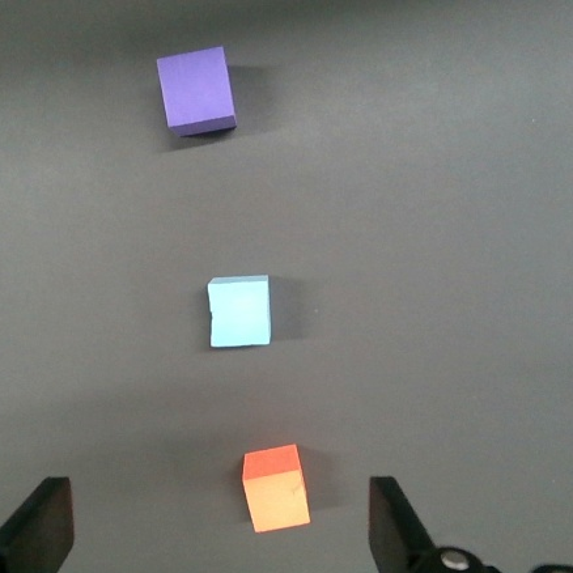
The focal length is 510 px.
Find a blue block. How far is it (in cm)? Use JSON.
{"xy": [241, 313], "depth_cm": 50.1}
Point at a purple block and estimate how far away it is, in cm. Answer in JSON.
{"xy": [198, 89], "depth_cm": 46.1}
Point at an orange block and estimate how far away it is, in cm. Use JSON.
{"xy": [275, 489], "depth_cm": 53.5}
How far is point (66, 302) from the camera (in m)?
0.560
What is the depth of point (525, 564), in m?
0.603
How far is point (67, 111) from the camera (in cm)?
52.0
